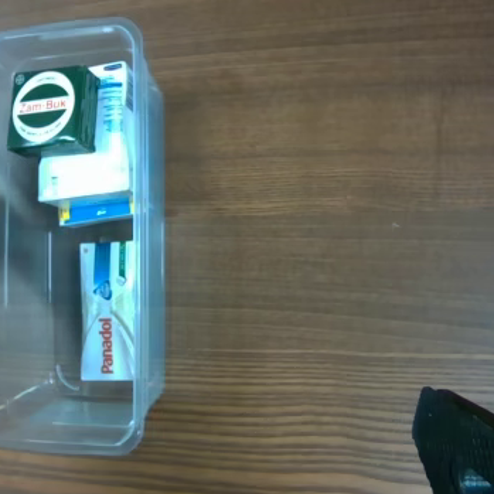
Q: Compute the x-y correction (end-effector frame, no approach) needed to point the gripper at the container at <48, 412>. Use a full sentence.
A: Lining up the fingers on the container at <48, 412> means moving them 0.136 metres left and 0.224 metres down.
Q: What's the distance between the gripper's fingertips and the green Zam-Buk box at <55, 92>? Use a full sentence.
A: Distance from the claw tips to the green Zam-Buk box is estimated at 0.309 metres.
Q: Along the gripper's pointing direction, how far is the fingertip plane from the container at <48, 412>? Use a full sentence.
A: The forward distance from the fingertips along the gripper's axis to the container at <48, 412> is 0.220 metres.
